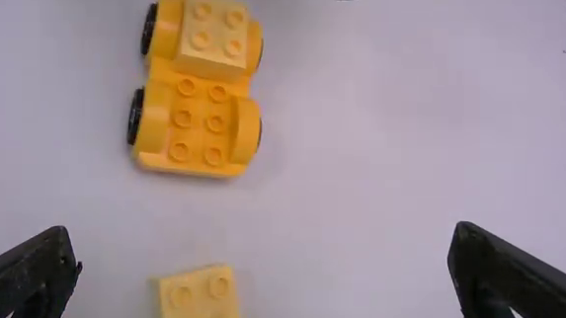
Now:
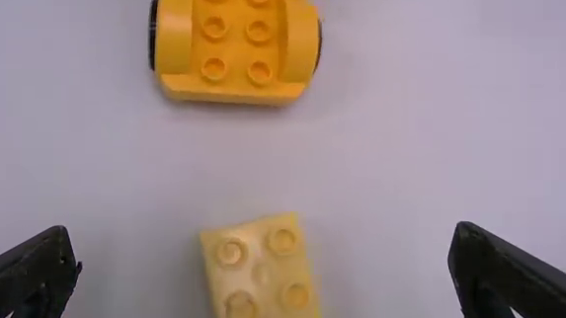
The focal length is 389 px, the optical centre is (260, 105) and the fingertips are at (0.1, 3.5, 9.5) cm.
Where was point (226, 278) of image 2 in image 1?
[175, 313]
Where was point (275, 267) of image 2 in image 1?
[212, 306]
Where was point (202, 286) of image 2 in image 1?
out of view
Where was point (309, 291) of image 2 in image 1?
out of view
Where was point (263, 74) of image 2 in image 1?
[216, 157]
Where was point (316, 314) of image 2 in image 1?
out of view
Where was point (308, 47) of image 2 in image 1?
[251, 139]
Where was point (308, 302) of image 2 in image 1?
out of view
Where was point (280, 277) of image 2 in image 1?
[215, 314]
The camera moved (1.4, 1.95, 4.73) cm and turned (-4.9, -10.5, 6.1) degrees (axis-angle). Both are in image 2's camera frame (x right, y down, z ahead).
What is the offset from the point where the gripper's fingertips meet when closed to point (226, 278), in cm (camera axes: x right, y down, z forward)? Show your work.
Match in image 1: (175, 313)
Lens distortion: small
With the camera's turn undone = (175, 313) rotated by (4.9, 10.5, -6.1) degrees = (269, 272)
Shift in x = 269 - 226 = 43 px
Pixels from centre = 269 - 260 = 9 px
Depth = (focal length * move right - pixels from centre * move ahead) / shift = (389 * 1.4 - 9 * 4.73) / 43 = (544.6 - 42.57) / 43 = 502.03 / 43 = 11.7 cm
Right of the camera = (x - centre x) * depth / focal length = (226 - 260) * 11.7 / 389 = -1.0 cm
Down from the camera = (y - centre y) * depth / focal length = (278 - 105) * 11.7 / 389 = 5.2 cm
From the fingertips = (right, down, depth) - fingertips = (-1.0, 5.2, 11.7) - (0.1, 3.5, 9.5) = (-1.1, 1.7, 2.2) cm
Between the fingers? no
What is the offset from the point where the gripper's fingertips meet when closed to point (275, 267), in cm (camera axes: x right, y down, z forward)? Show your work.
Match in image 1: (212, 306)
Lens distortion: small
With the camera's turn undone = (212, 306) rotated by (4.9, 10.5, -6.1) degrees = (303, 265)
Shift in x = 303 - 275 = 28 px
Pixels from centre = 303 - 260 = 43 px
Depth = (focal length * move right - pixels from centre * move ahead) / shift = (389 * 1.4 - 43 * 4.73) / 28 = (544.6 - 203.39) / 28 = 341.21 / 28 = 12.2 cm
Right of the camera = (x - centre x) * depth / focal length = (275 - 260) * 12.2 / 389 = 0.5 cm
Down from the camera = (y - centre y) * depth / focal length = (267 - 105) * 12.2 / 389 = 5.1 cm
From the fingertips = (right, down, depth) - fingertips = (0.5, 5.1, 12.2) - (0.1, 3.5, 9.5) = (0.4, 1.6, 2.7) cm
Between the fingers? no
